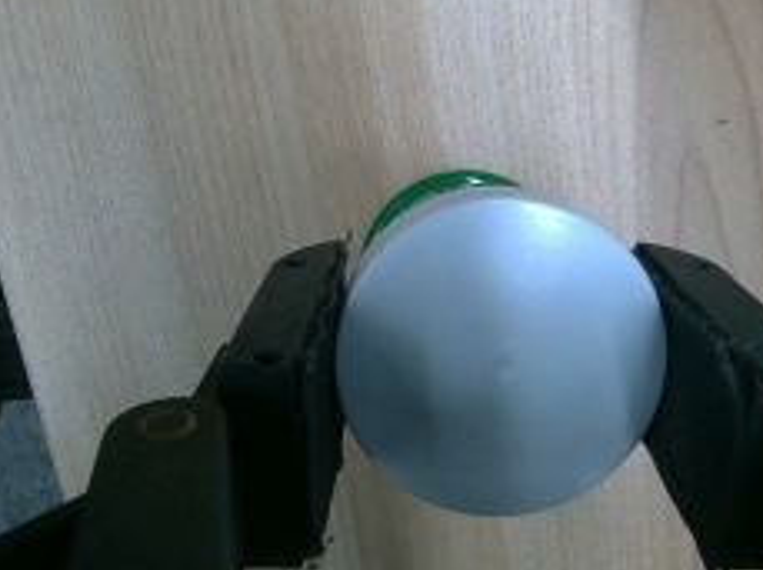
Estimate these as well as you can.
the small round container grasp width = 3.9 centimetres
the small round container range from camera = 8.4 centimetres
